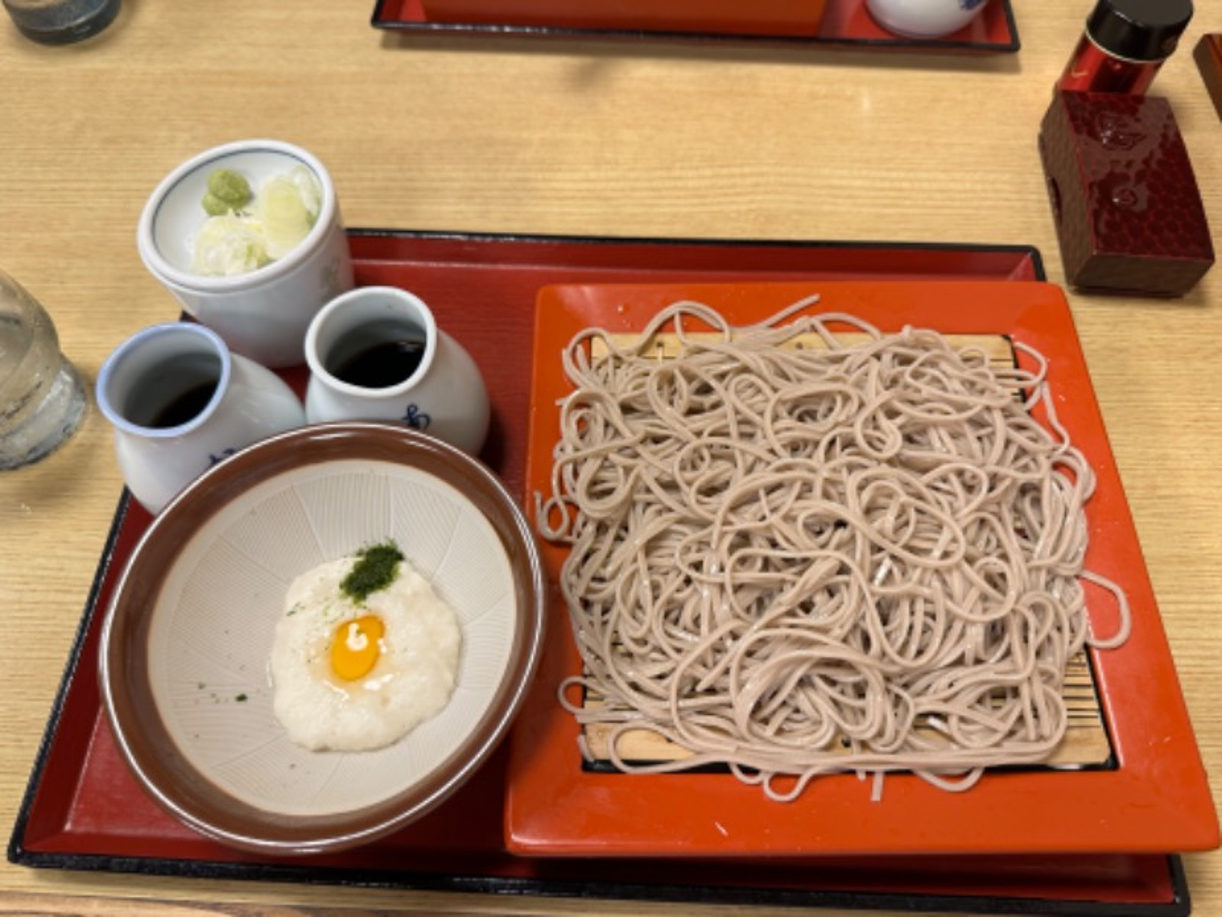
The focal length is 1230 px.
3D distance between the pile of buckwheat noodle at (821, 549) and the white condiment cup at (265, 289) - 9.1 in
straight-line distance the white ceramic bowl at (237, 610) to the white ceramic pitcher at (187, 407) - 3.1 in
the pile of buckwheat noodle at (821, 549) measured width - 8.8 in
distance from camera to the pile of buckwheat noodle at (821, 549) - 18.0 in
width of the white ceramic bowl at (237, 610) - 6.4 in
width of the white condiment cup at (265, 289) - 2.9 in
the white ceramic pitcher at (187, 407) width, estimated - 2.6 in
